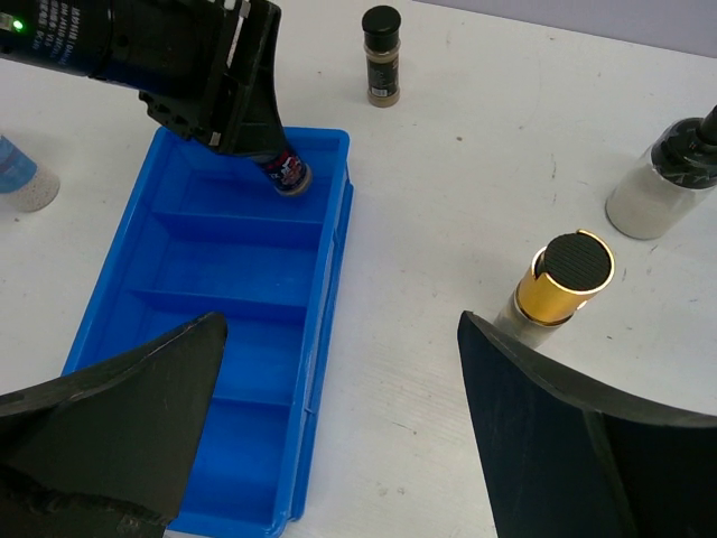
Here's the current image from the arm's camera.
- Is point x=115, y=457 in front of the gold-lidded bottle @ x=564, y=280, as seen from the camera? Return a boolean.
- True
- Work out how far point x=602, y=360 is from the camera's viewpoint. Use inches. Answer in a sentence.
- Seen from the camera, point x=602, y=360 lies at a depth of 15.7 in.
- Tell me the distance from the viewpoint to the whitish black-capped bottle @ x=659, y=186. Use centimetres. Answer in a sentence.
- Seen from the camera, the whitish black-capped bottle @ x=659, y=186 lies at a depth of 38.2 cm.
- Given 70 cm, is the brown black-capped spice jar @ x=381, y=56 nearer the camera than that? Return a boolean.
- True
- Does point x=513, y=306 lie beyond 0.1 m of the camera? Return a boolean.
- True
